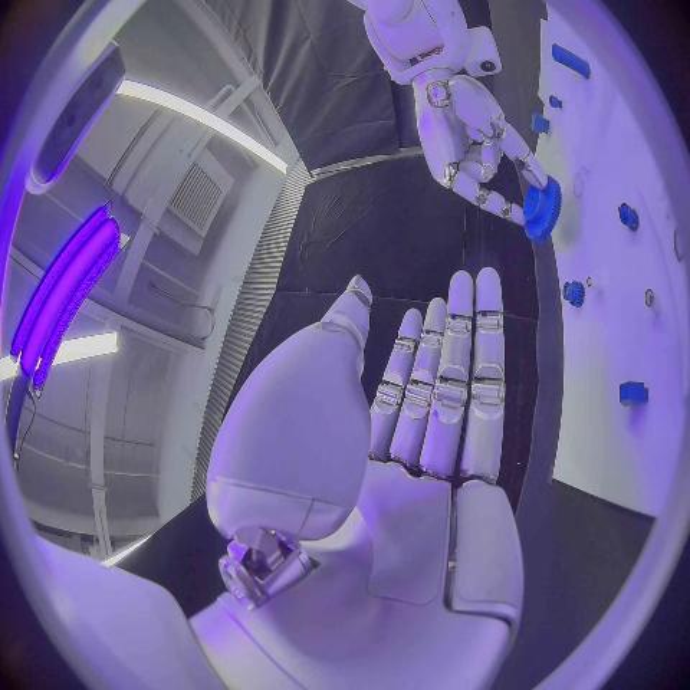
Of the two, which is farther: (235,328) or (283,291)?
(235,328)

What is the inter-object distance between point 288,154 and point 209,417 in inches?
75.66

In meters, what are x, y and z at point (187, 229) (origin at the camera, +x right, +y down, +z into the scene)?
(-1.524, -0.900, 1.354)

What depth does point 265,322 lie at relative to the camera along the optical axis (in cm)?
102.2

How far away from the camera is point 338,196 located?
95.0 cm

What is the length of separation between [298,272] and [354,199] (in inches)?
16.66

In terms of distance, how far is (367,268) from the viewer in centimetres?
78.2

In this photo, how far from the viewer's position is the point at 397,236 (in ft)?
2.446

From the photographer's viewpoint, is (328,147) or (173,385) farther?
(173,385)

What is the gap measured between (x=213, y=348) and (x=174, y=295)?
728 mm

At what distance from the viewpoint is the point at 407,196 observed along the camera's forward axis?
29.99 inches

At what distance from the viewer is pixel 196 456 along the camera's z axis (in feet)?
3.792

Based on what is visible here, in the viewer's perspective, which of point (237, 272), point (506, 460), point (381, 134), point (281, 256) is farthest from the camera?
point (237, 272)

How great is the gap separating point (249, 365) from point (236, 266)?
2.622 feet

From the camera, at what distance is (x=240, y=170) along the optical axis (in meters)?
1.657

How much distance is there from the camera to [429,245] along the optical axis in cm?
67.8

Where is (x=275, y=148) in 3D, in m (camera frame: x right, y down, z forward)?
(-0.768, -1.684, 1.574)

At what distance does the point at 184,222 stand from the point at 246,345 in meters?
1.323

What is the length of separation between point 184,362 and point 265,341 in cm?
105.5

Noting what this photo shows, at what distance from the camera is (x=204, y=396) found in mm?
1233

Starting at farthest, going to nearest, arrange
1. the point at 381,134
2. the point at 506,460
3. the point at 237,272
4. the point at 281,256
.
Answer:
the point at 237,272
the point at 281,256
the point at 381,134
the point at 506,460

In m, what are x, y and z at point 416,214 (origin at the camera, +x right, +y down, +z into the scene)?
(0.289, -0.449, 0.725)

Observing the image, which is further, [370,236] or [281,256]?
[281,256]
